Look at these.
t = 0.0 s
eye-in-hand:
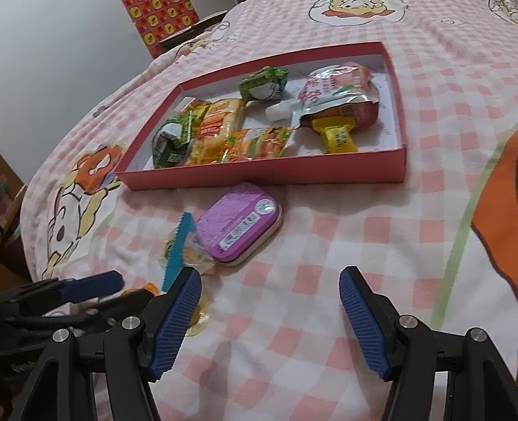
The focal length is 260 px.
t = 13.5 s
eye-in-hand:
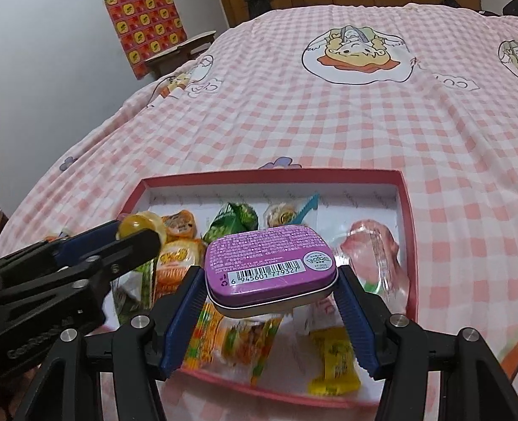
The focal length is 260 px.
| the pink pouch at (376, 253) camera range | 15.0 cm. |
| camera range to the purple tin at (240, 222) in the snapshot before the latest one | 17.2 cm. |
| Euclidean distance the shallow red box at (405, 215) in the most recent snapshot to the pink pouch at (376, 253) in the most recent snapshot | 4.5 cm. |
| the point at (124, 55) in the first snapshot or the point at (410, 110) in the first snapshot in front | The point at (410, 110) in the first snapshot. |
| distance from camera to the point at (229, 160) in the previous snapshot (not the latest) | 19.6 cm. |
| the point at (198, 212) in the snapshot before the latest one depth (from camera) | 21.0 cm. |
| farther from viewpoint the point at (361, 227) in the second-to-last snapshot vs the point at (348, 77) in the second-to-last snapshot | The point at (348, 77) in the second-to-last snapshot. |
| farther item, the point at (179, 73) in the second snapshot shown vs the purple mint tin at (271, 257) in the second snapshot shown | The point at (179, 73) in the second snapshot shown. |
